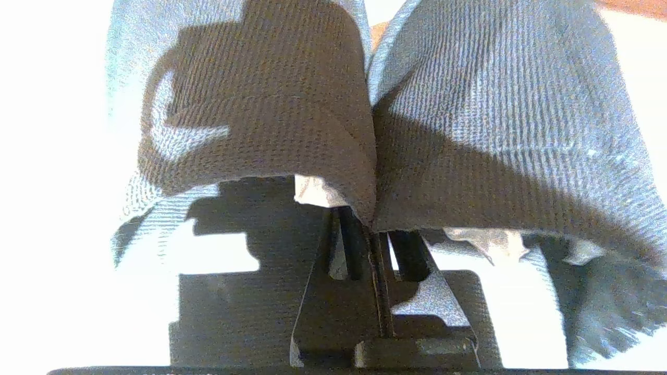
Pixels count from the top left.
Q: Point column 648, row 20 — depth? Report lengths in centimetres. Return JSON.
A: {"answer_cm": 35.1}
